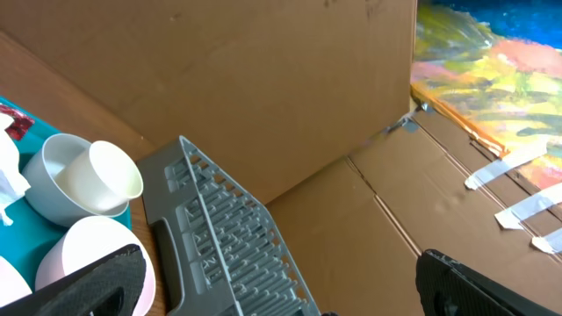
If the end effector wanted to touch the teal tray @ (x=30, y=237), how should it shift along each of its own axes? Go 25.2 centimetres left, 12.4 centimetres down and 14.9 centimetres forward.
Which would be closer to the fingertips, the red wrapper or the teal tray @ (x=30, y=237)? Looks like the teal tray.
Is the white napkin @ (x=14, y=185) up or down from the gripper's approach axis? It's down.
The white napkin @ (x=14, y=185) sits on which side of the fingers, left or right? left
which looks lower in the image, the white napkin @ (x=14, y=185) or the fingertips The fingertips are lower in the image.
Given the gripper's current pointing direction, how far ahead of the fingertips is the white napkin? 15.5 centimetres or so.
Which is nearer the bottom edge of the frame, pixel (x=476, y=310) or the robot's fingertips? Pixel (x=476, y=310) is nearer the bottom of the frame than the robot's fingertips.
